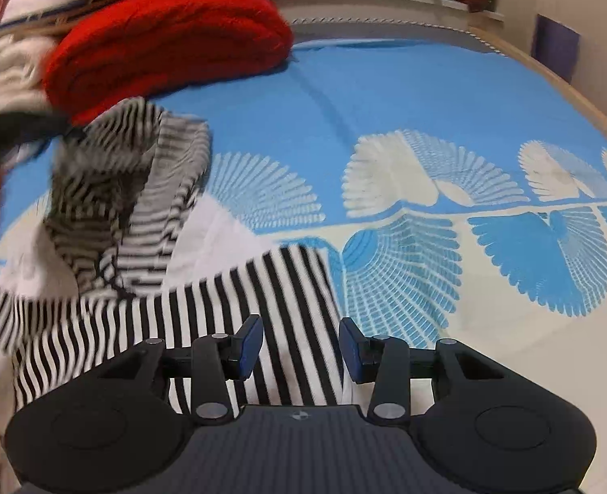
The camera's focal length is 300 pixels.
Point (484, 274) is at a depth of 26.6 centimeters.
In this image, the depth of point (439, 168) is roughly 36.1 centimeters.
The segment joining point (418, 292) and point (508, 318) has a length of 9.9 centimeters.
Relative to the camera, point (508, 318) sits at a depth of 23.5 centimeters.
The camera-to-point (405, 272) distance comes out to 27.5 centimeters.
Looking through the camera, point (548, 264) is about 26.4 centimeters away.
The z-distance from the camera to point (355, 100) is 47.5 centimeters.
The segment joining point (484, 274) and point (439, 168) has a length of 16.2 centimeters.
